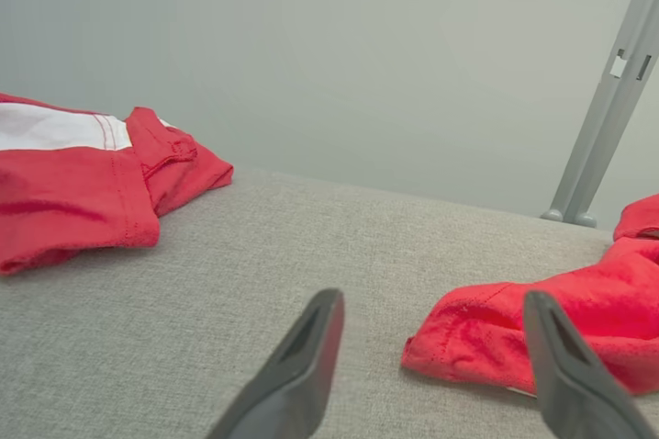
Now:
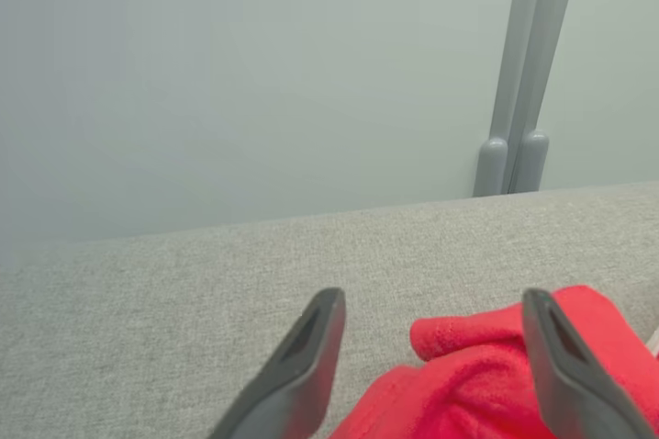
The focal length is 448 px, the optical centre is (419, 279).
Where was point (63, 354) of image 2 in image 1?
[291, 204]
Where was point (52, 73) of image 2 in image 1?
[262, 84]
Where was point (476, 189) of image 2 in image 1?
hidden
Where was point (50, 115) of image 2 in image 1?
[248, 109]
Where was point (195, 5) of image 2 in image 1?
[367, 62]
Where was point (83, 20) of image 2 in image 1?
[295, 55]
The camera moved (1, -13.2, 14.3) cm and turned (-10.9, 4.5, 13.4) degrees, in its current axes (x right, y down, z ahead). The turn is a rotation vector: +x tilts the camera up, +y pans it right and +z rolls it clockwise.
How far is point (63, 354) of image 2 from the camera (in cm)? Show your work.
In image 1: (291, 204)
Lens distortion: too large to triangulate
Depth ≈ 19.6 cm
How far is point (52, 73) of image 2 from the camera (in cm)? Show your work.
In image 1: (262, 84)
Lens distortion: too large to triangulate
Depth ≈ 42.4 cm
